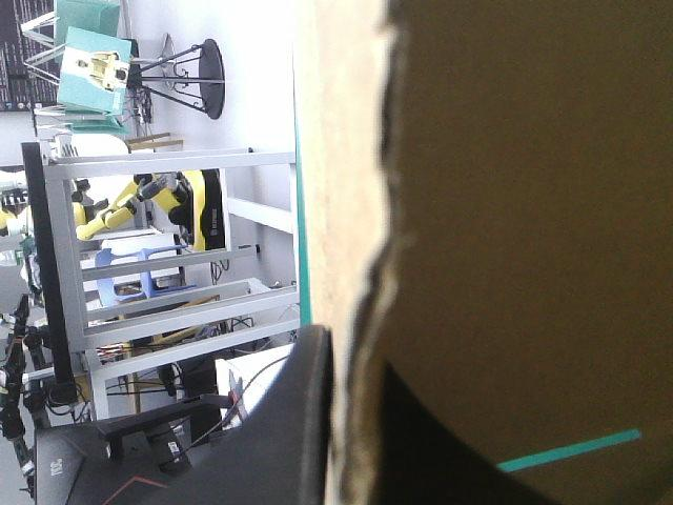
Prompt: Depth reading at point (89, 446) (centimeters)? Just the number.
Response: 154

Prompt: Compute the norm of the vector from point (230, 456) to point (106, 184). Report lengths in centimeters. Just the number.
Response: 383

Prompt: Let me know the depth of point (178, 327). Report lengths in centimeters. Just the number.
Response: 208

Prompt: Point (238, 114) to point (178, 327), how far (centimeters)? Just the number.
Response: 149

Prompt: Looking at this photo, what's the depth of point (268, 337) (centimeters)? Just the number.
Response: 244

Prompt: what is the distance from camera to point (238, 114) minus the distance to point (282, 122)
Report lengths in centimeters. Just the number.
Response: 51

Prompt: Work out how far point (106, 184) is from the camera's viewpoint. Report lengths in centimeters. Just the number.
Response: 357

